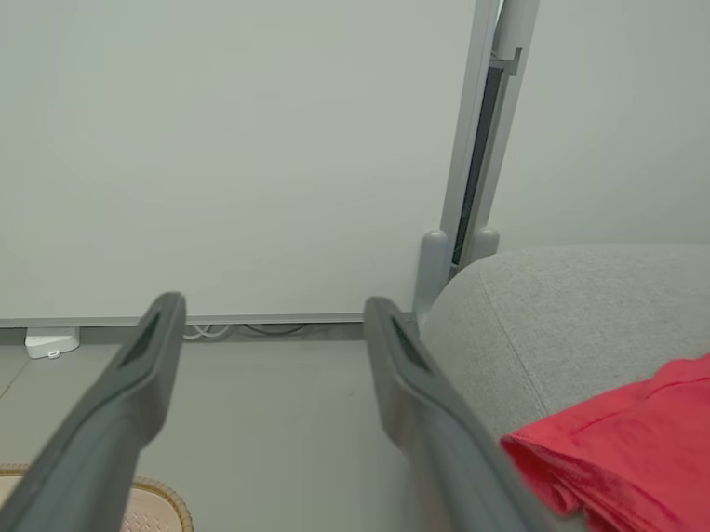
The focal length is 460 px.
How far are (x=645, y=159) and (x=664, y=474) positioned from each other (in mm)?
611

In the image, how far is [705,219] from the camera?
79.6 centimetres

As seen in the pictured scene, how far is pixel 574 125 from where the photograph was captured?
0.692 metres

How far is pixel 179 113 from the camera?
23.72 inches

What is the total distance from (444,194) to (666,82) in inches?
12.50

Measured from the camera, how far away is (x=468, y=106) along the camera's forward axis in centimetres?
65.6

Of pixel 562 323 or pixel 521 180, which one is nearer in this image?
pixel 562 323

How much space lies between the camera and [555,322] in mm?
374

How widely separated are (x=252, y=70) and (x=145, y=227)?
29.0 cm

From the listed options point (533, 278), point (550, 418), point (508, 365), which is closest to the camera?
point (550, 418)

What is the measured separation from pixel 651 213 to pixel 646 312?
19.24 inches

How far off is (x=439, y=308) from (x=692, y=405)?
0.822 feet

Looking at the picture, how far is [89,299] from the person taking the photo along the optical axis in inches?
28.92

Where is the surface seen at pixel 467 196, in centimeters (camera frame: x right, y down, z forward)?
(16.9, -10.6, 73.9)

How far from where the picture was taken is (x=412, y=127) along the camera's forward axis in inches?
26.02

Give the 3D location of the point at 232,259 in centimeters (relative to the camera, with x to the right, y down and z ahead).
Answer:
(-20.3, -1.1, 72.9)

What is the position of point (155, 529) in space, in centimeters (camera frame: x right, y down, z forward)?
(-20.5, 27.5, 43.2)

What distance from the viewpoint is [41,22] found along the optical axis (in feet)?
1.712

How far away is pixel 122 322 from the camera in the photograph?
765mm

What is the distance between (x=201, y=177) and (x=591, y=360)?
1.764ft

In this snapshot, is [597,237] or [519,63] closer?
[519,63]

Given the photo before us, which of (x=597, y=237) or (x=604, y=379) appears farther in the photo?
(x=597, y=237)

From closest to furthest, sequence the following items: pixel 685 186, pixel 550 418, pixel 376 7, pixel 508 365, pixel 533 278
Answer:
pixel 550 418 → pixel 508 365 → pixel 533 278 → pixel 376 7 → pixel 685 186
